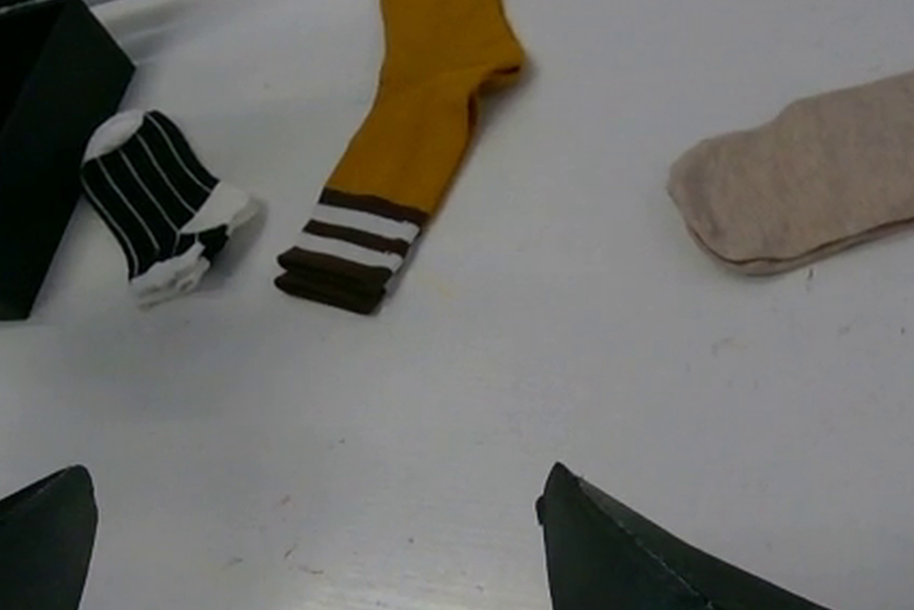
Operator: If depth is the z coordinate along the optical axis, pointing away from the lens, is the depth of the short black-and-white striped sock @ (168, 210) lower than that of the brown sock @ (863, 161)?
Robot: no
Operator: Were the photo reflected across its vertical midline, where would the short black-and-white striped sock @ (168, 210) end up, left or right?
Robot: right
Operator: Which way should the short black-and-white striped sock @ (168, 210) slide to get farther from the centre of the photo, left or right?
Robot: left
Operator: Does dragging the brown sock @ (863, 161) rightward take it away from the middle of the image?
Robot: yes
